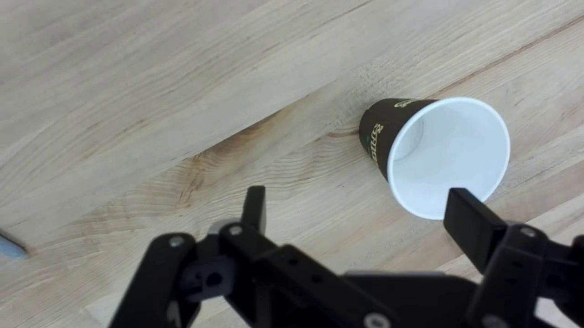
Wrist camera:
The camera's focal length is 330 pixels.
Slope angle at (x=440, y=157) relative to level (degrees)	87
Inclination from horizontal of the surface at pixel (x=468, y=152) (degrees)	89
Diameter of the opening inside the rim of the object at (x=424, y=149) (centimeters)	8
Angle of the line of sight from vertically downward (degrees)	20
